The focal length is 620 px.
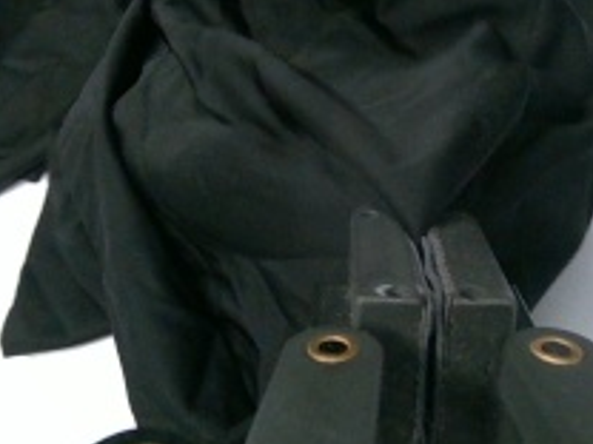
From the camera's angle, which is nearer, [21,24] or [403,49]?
[403,49]

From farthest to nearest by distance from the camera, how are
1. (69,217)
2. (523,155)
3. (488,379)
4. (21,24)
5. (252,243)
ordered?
(21,24) → (69,217) → (252,243) → (523,155) → (488,379)

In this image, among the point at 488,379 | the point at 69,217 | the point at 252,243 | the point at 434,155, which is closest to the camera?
the point at 488,379

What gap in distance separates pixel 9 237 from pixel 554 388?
215 millimetres

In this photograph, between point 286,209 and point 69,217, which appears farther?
point 69,217

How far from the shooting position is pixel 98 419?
183 millimetres

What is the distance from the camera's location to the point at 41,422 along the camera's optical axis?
0.190 m

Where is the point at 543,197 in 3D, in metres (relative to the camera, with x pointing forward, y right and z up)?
(0.138, 0.057, 0.006)

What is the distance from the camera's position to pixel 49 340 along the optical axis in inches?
7.97

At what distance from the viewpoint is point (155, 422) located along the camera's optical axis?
0.550 ft

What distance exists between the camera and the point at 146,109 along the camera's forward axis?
195 millimetres

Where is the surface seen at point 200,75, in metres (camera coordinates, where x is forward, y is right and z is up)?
(0.183, -0.028, 0.043)

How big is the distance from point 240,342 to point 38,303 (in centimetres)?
7.9

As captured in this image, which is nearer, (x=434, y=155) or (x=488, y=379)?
(x=488, y=379)

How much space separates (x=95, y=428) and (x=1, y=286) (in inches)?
2.81

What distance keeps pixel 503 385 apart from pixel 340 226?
3.29 inches

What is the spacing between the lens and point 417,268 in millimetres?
89

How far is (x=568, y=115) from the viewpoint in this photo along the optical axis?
0.510 ft

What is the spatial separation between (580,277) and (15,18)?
0.837 feet

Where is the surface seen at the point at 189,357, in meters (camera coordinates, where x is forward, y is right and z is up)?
(0.167, -0.028, -0.036)

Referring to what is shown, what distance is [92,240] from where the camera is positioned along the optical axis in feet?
0.667

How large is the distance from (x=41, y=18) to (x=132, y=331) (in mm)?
172

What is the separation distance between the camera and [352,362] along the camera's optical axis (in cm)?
7.1
